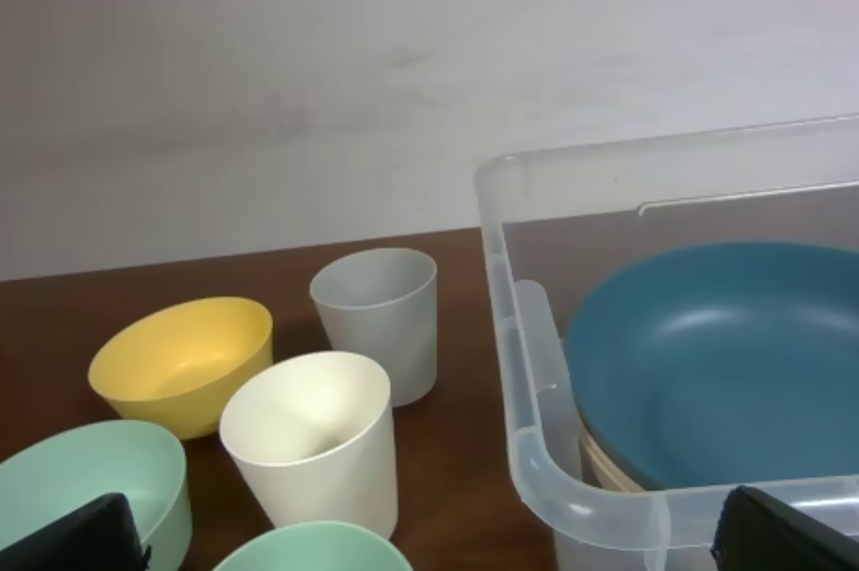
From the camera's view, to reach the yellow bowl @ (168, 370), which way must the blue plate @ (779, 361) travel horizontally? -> left
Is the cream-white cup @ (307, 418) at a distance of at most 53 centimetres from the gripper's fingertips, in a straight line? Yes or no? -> yes
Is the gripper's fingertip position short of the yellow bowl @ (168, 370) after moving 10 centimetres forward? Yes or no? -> yes
